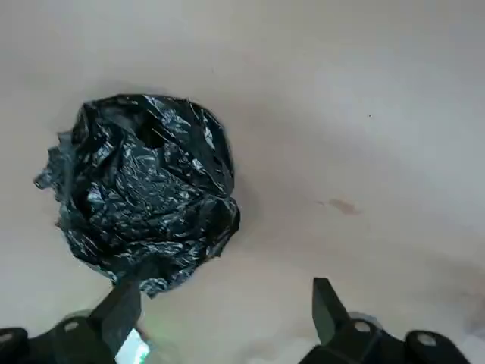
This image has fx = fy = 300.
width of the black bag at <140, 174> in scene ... 336mm
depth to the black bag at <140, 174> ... 537mm
